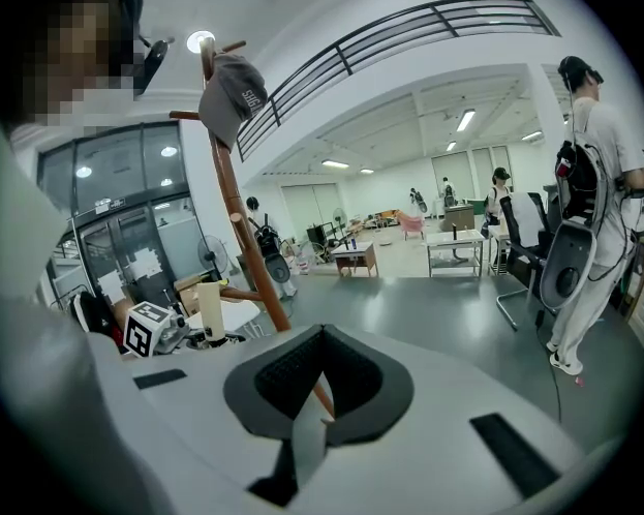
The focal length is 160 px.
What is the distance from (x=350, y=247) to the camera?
7.847 ft

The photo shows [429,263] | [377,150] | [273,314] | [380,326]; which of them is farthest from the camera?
[377,150]

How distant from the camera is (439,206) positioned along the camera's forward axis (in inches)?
197.33

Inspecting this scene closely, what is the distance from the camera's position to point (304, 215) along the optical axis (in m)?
5.002

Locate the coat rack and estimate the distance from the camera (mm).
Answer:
[237, 218], 189 mm

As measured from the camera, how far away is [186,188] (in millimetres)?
2579

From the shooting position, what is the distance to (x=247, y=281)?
320.8 cm

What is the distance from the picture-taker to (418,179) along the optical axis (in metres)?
5.022

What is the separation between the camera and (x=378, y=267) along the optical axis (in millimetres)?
3025

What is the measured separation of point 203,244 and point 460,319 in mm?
4255

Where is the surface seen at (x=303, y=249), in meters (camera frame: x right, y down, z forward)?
(-0.497, -0.206, 4.120)

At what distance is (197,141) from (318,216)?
421.7 cm

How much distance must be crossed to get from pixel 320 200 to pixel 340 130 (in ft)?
10.553

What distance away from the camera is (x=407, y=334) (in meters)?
1.193

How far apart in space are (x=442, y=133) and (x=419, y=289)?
4015mm

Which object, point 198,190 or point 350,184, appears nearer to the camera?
point 198,190

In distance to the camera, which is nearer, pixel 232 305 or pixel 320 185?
pixel 232 305

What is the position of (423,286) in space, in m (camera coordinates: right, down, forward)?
(1.238, 0.373, 1.693)
